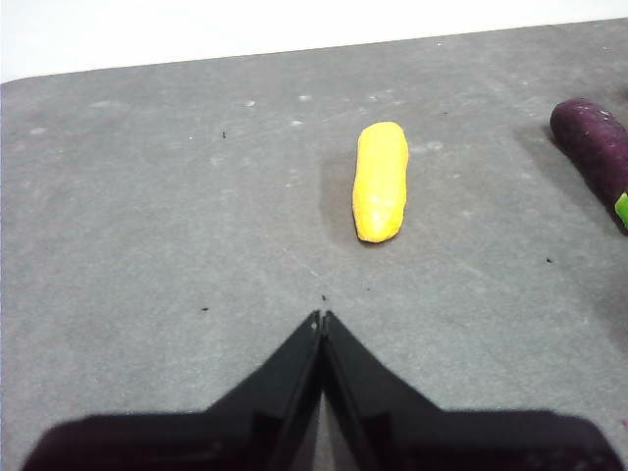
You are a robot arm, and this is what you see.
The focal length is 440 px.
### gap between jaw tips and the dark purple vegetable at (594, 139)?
12.5 inches

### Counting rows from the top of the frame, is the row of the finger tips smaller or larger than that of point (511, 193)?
larger

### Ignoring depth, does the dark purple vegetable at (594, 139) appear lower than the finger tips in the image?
no

